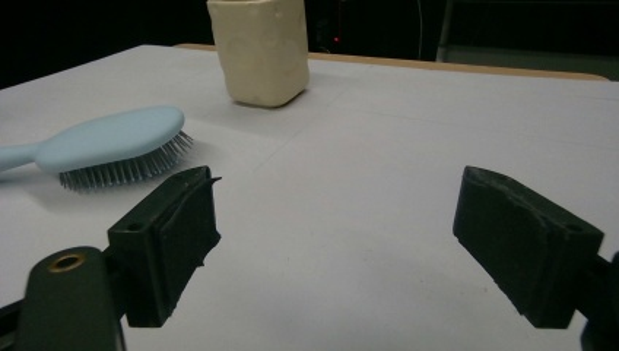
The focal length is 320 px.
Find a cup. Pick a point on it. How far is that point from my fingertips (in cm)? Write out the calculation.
Where the fingertips would meet: pixel (334, 193), depth ≈ 11.2 cm
Cup: pixel (260, 47), depth ≈ 30.7 cm
Forward = object depth - fingertip depth = 30.7 - 11.2 = 19.5 cm
Right of the fingertips ≈ -5.6 cm
Down from the fingertips ≈ -13.0 cm
Straight-line distance = sqrt(forward^2 + right^2 + down^2) = sqrt(19.5^2 + (-5.6)^2 + (-13.0)^2) = 24.1 cm
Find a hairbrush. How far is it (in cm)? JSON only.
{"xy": [110, 144], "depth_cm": 22.6}
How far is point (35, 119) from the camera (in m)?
0.383
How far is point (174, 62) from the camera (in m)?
0.547
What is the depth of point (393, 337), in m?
0.143
